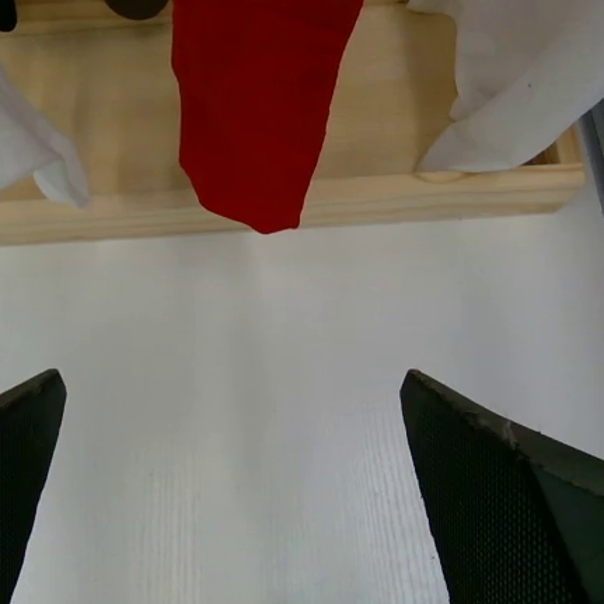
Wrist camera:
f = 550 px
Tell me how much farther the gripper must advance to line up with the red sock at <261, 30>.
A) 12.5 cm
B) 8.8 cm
A
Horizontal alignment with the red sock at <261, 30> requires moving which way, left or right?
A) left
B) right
B
